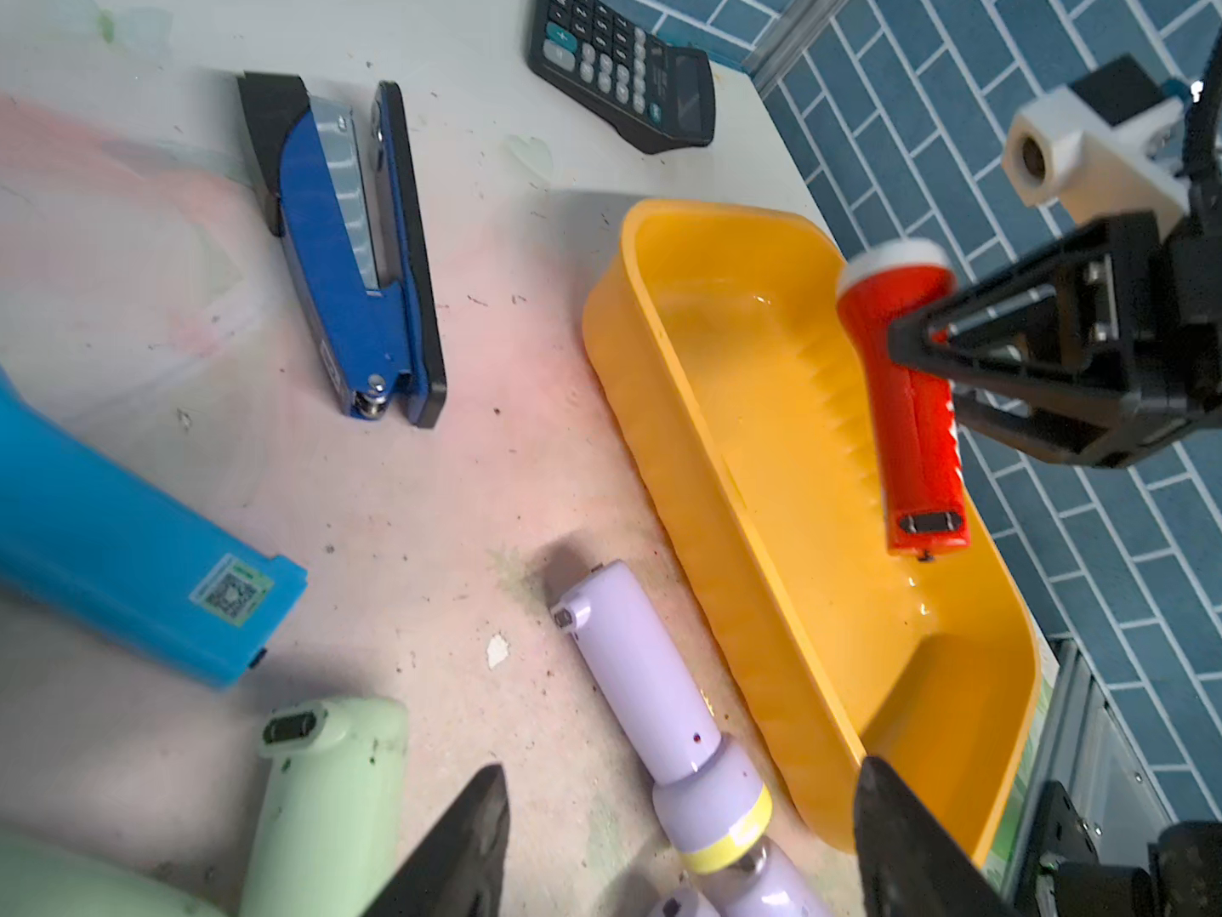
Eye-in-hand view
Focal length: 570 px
how big is the dark blue stapler lengthwise
Use a full sentence. Answer: Judging from the image, the dark blue stapler is about 5.2 in long.
Which one is deeper in the image, the red flashlight or the calculator? Use a full sentence. Answer: Comparing the red flashlight and the calculator, the more distant object is the calculator.
